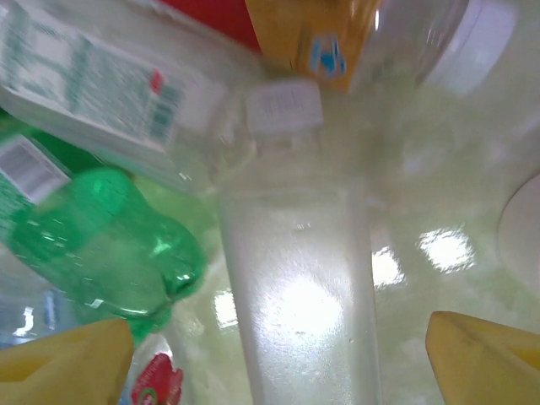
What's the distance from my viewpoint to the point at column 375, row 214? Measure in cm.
16.3 centimeters
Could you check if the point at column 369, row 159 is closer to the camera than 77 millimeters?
No
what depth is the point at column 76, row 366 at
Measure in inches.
2.8 inches
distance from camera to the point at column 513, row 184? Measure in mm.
147 millimeters
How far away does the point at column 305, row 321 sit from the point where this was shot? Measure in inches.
7.2 inches
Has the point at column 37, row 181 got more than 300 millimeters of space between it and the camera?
No
